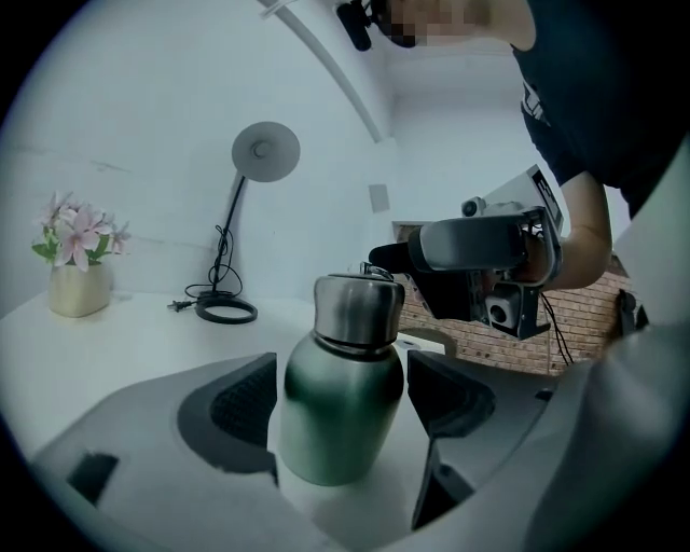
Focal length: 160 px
Measured from the camera, the desk lamp seen at (264,151) is 12.1 inches away.
The vector from the spot at (465,250) to the desk lamp seen at (264,151) has a length of 17.6 inches.
Between the spot at (244,315) and the spot at (481,240), the one that comes first in depth is the spot at (481,240).
Compared with the spot at (465,250), the spot at (232,224) is farther from the lens by 15.1 inches.
